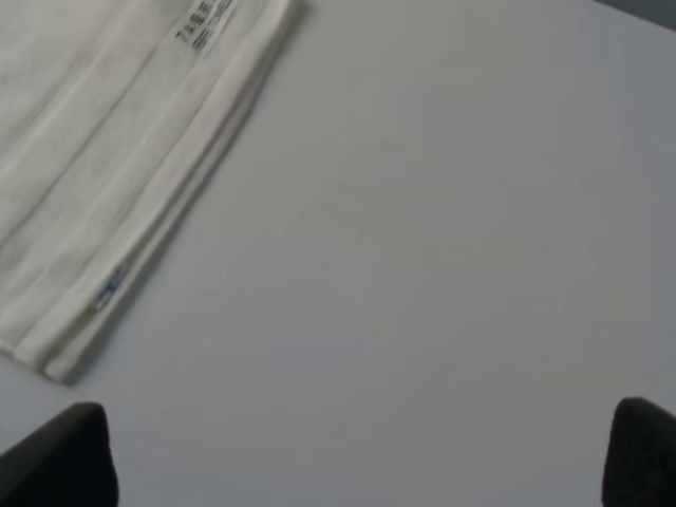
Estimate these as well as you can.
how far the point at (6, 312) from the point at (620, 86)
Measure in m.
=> Roughly 0.456 m.
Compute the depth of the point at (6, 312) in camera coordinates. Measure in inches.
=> Roughly 14.4 in.
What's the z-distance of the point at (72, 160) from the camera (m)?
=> Roughly 0.405 m.
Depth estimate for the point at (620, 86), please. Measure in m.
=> Roughly 0.501 m.
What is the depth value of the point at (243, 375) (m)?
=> Roughly 0.379 m.
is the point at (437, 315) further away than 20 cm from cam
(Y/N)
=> Y.
